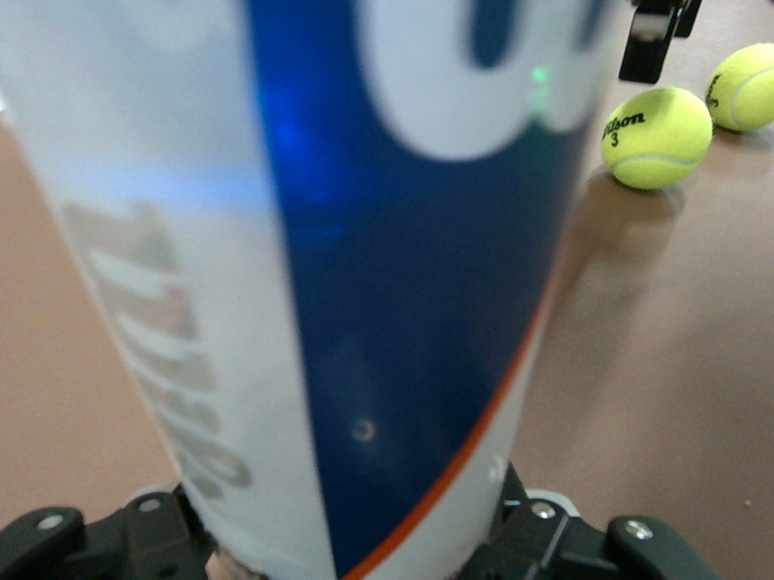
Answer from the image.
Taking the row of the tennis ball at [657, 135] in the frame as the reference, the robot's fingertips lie below it.
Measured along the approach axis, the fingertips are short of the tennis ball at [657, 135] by 14.9 centimeters.
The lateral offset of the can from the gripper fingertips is 0.9 centimeters to the left.
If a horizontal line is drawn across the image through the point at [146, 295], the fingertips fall below it.
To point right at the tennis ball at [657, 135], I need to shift 18.2 centimeters to the right and 15.2 centimeters up.
